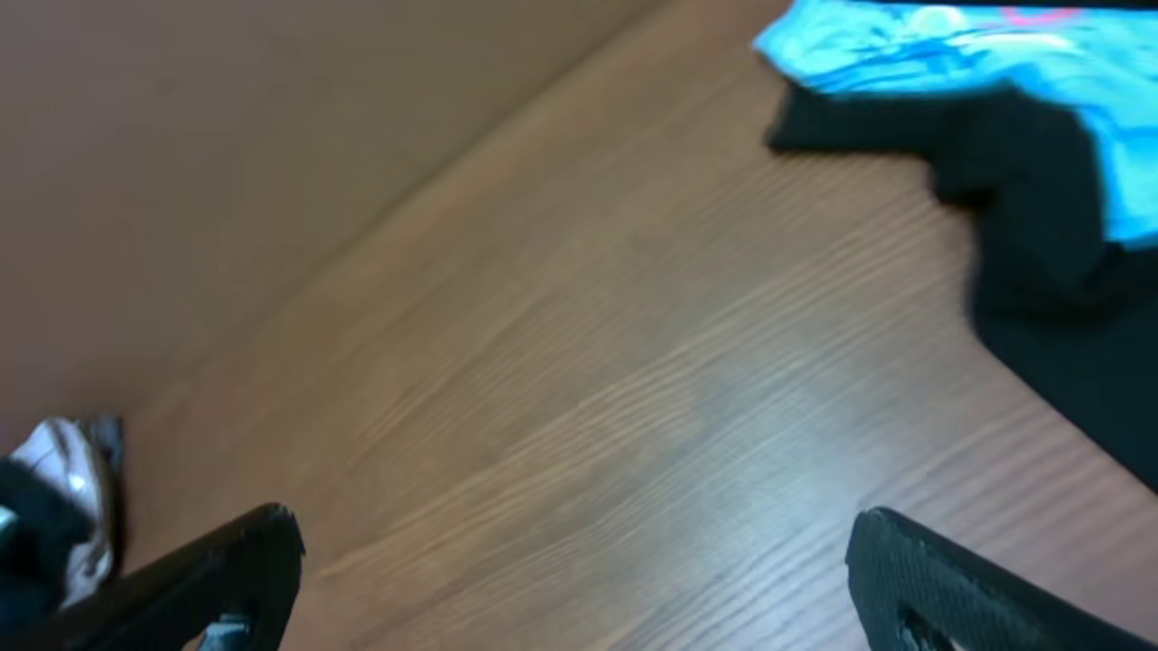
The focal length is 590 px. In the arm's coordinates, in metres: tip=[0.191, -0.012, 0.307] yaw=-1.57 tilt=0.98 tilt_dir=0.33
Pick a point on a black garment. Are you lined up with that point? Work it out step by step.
Black garment: pixel (1063, 306)
Spot straight below the gripper: (812, 603)
Gap right in the image ≈ 0.169 m
Gap up in the image ≈ 0.155 m
Image right, in the arm's axes = (cos(yaw), sin(yaw)) = (cos(-1.57), sin(-1.57)) = (0.001, -1.000)
Image up, in the arm's axes = (-sin(yaw), cos(yaw)) = (1.000, 0.001)
Move = gap right * image right + gap up * image up = 0.169 * (0.001, -1.000) + 0.155 * (1.000, 0.001) = (0.155, -0.169) m
New position = tip + move = (0.191, -0.012) + (0.155, -0.169) = (0.346, -0.181) m
Length of the move = sqrt(0.155^2 + (-0.169)^2) = 0.229 m
Lined up (within 0.02 m)? 0.229 >= 0.02, so no
